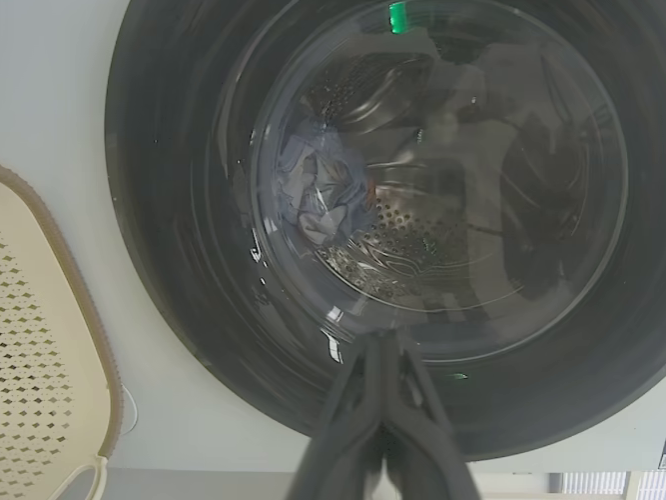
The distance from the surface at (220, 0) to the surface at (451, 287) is 28 centimeters.
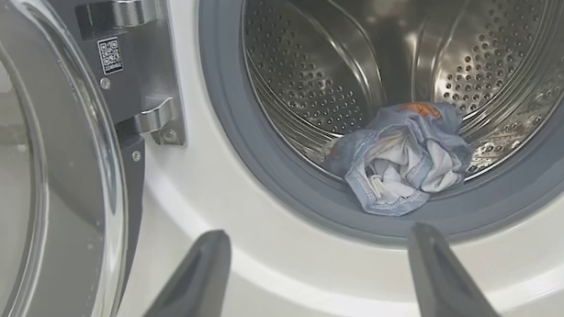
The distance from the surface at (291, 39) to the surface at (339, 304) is 42 centimeters.
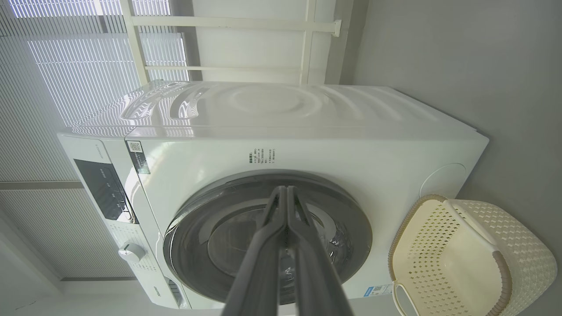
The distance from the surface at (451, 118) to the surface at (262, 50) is 101 centimeters.
